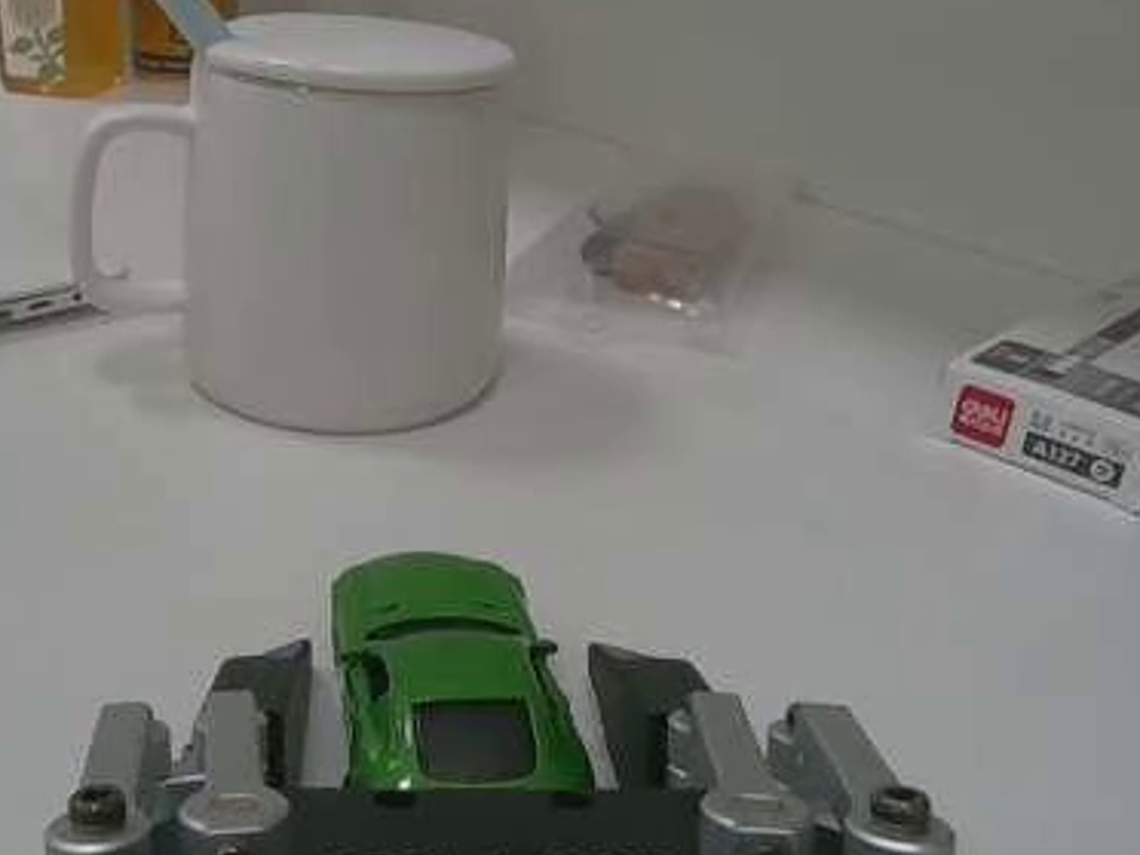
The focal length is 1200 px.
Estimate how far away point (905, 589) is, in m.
0.27
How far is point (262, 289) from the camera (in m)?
0.31
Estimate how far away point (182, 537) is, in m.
0.27
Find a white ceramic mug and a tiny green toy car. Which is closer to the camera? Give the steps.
White ceramic mug: at (341, 219), depth ~ 29.6 cm
Tiny green toy car: at (455, 672), depth ~ 19.7 cm
Comparison: 19.7 < 29.6
Closer to the camera: tiny green toy car
